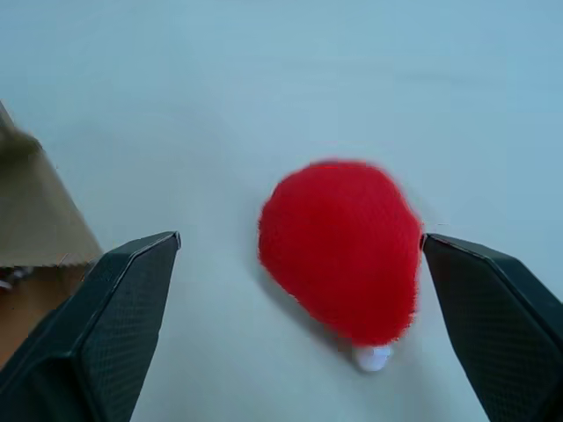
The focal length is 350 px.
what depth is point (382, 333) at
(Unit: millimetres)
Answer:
approx. 115 mm
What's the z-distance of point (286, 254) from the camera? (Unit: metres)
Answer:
approx. 0.126 m
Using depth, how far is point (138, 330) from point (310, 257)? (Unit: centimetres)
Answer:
approx. 6.4 cm
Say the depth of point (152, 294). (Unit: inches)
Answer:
approx. 3.2 in
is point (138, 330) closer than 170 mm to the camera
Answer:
yes
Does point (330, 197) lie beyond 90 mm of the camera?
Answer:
yes
